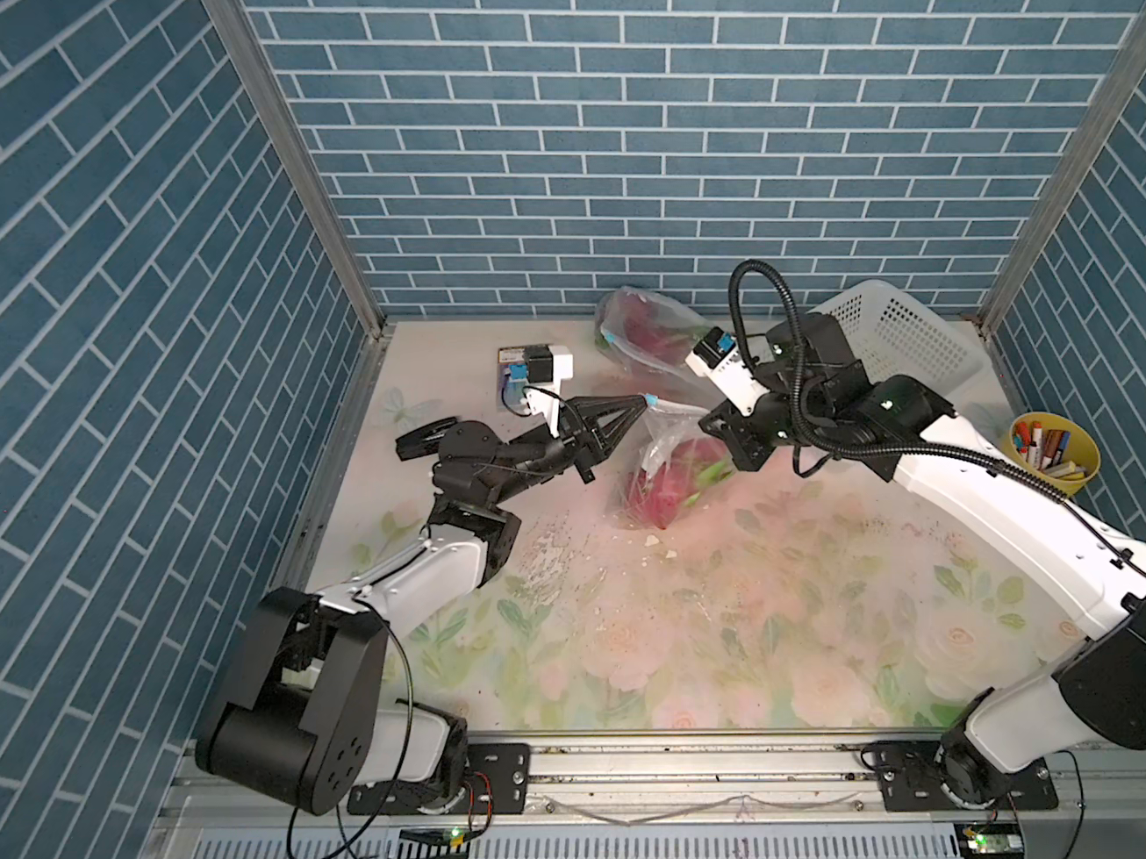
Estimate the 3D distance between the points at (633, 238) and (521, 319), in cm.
29.7
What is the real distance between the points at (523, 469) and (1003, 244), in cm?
94.2
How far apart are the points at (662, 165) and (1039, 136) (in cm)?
57.9
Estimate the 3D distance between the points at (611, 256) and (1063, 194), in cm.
75.2
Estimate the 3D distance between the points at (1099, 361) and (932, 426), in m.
0.625
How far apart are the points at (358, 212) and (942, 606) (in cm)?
109.1
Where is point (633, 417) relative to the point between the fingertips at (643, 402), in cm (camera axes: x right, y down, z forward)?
-1.1, 1.7, -0.5
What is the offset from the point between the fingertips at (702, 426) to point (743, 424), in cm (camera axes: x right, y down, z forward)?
3.6, -1.0, -9.6
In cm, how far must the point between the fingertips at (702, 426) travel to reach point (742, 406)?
10.8
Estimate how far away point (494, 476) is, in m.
0.635
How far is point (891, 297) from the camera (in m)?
1.149
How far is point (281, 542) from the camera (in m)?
0.980
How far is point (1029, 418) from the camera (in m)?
0.912
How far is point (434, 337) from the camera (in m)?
1.211
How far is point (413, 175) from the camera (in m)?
1.027
